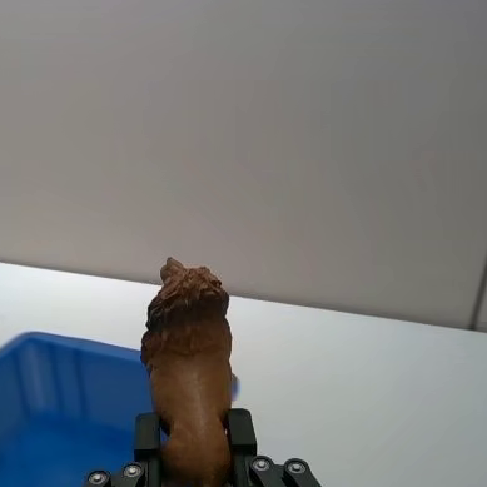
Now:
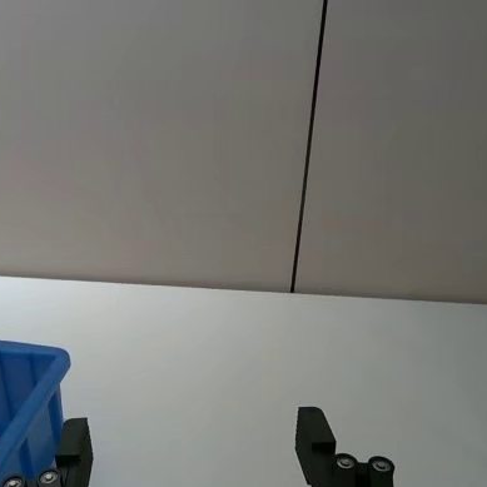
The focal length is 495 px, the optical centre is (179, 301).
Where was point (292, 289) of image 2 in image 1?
[473, 326]
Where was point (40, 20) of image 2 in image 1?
[222, 34]
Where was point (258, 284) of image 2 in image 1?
[431, 318]
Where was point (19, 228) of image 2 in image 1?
[178, 239]
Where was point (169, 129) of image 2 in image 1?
[347, 144]
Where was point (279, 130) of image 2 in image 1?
[479, 146]
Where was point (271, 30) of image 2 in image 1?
[482, 32]
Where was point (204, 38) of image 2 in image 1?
[398, 45]
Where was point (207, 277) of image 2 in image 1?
[371, 304]
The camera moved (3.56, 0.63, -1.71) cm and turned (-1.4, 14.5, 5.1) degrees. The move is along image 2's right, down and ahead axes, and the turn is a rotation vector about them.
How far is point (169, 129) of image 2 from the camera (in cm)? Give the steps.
In image 1: (347, 144)
Lens distortion: small
Corrected for the turn = (347, 144) rotated by (1.4, -14.5, -5.1) degrees = (202, 130)
Disparity in x = 202 − 169 = 33 px
Pixels from centre = 202 − 179 = 23 px
Depth = (focal length × move right − pixels from centre × move ahead) / disparity = (495 × 3.56 − 23 × (-1.71)) / 33 = (1762.2 − (-39.33)) / 33 = 1801.53 / 33 = 54.6 cm
